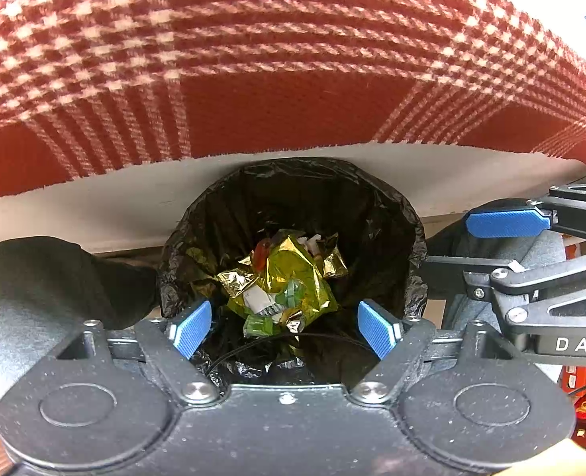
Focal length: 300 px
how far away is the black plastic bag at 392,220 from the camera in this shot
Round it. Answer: 35 cm
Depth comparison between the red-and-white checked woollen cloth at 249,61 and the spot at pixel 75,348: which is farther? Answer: the red-and-white checked woollen cloth at 249,61
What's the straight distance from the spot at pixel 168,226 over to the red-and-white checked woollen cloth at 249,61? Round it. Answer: 38 cm
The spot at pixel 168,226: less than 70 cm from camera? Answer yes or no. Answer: yes
